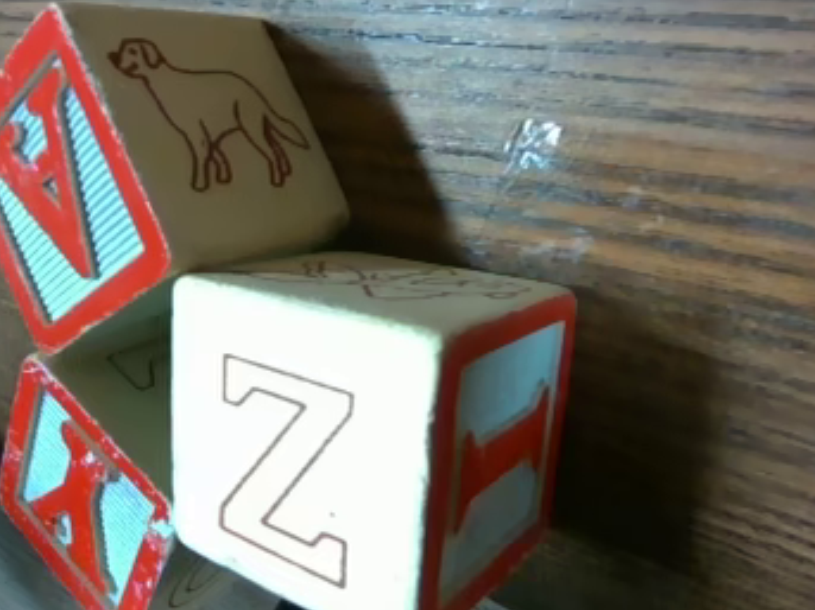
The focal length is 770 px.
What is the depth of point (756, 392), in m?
0.07
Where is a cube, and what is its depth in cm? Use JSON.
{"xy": [371, 369], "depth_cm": 6.2}
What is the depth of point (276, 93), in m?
0.09
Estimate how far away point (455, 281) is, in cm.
7.9
